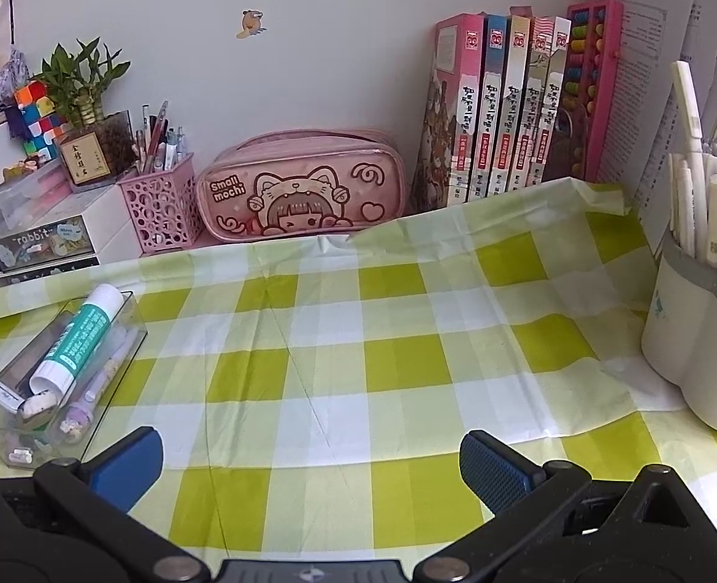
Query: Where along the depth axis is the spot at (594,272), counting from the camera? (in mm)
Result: ~363 mm.
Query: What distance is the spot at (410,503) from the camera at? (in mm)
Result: ~216 mm.
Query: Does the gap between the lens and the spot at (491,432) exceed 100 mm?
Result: Yes.
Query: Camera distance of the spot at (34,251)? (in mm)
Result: ~406 mm.
